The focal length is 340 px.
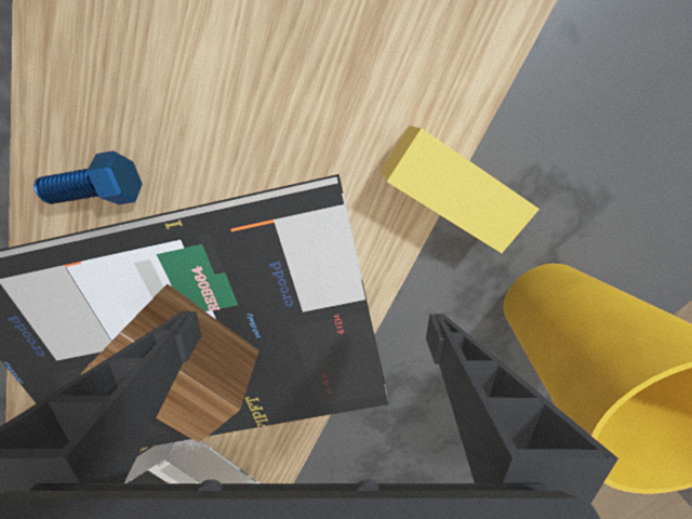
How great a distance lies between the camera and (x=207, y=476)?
0.913ft

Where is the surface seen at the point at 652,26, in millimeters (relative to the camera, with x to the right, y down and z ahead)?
(159, -121, 175)

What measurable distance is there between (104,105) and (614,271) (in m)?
0.336

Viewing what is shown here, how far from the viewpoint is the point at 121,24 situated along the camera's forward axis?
168 mm

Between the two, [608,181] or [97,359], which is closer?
[97,359]

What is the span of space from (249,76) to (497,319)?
22.7cm

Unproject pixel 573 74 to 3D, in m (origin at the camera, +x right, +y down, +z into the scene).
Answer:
(0.124, -0.101, 0.183)

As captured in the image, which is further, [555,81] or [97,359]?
[555,81]

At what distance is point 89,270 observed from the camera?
19.3 cm

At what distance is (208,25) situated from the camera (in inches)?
6.66

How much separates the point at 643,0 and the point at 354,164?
6.56 inches

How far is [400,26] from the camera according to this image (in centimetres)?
17.2

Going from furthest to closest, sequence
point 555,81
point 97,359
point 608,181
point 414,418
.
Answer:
point 414,418
point 608,181
point 555,81
point 97,359

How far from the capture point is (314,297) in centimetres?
20.4

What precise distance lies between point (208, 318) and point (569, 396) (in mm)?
196

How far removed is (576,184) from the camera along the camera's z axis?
208 mm

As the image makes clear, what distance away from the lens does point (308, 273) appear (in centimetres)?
19.7
